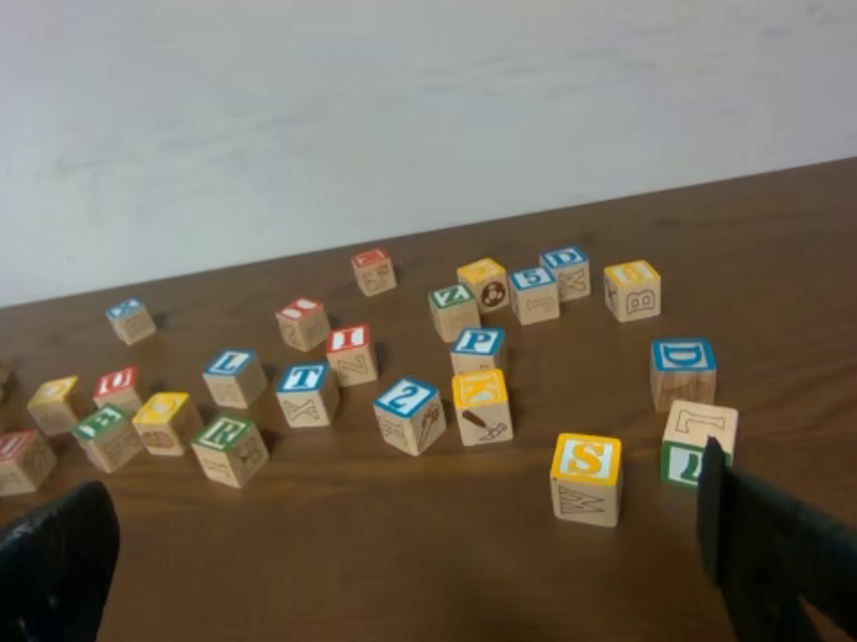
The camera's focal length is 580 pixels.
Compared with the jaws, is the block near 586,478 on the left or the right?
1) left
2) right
2) right
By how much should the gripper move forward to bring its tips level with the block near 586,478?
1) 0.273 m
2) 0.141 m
2) 0.141 m
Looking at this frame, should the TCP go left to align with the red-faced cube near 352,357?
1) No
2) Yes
2) Yes
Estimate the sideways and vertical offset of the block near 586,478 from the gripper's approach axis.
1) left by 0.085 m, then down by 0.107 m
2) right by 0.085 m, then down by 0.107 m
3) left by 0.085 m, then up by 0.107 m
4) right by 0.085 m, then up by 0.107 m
2) right by 0.085 m, then down by 0.107 m
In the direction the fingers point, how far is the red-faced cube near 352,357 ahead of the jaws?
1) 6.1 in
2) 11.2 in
2) 11.2 in
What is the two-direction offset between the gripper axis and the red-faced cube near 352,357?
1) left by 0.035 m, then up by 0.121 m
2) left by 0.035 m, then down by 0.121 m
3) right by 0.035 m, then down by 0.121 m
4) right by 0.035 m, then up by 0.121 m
2) left by 0.035 m, then down by 0.121 m
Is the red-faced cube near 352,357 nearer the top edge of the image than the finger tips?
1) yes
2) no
1) yes
